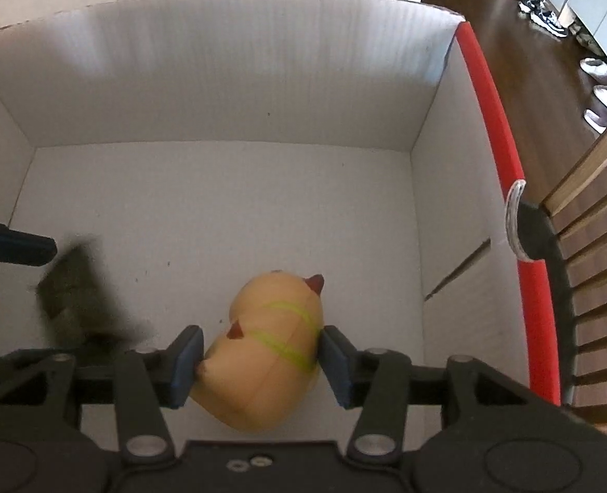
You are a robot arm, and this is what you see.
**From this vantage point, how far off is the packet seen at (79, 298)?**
16.6 cm

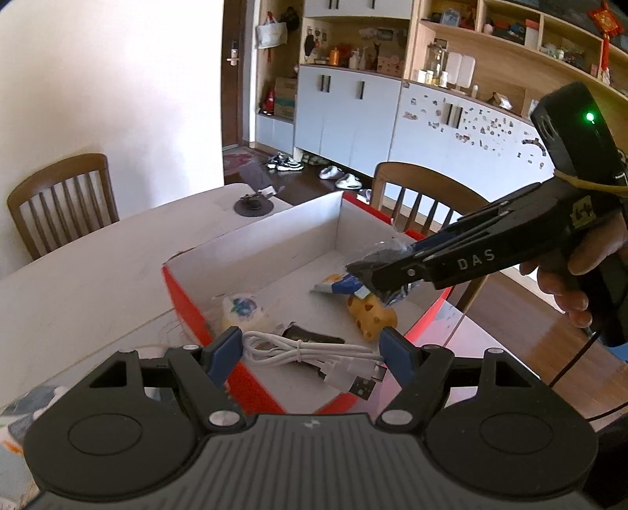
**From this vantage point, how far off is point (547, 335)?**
131.1 cm

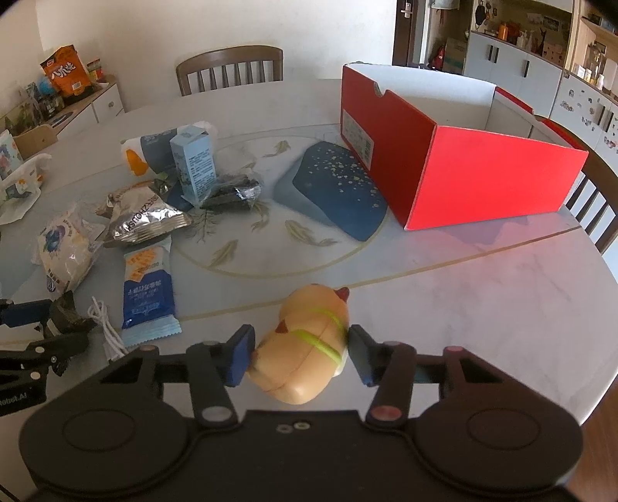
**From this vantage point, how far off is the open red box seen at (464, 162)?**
19.7 cm

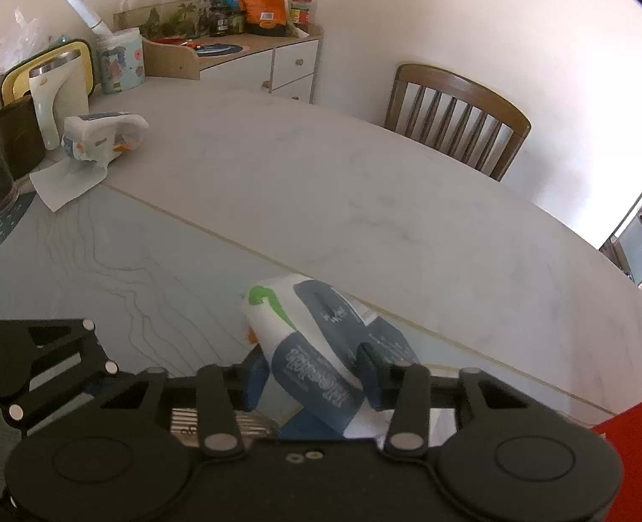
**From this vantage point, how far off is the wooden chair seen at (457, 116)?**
89.4 cm

